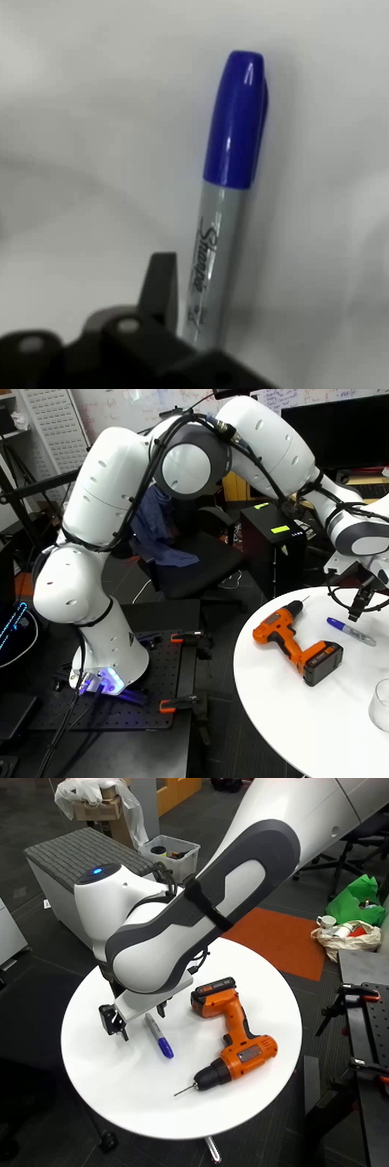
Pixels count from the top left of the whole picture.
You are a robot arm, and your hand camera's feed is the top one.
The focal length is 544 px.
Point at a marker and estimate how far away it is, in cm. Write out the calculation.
Position in the image: (222, 198)
Edges: (200, 196), (247, 204)
Apparent size = √((247 − 200)² + (204 − 196)²) = 48 px
Physical size ≈ 1.8 cm
Depth = focal length × physical size / apparent size = 544 × 1.8 / 48 = 20.4 cm
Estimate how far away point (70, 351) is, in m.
0.115
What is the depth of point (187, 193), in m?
0.218
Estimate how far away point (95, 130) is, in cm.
21.1
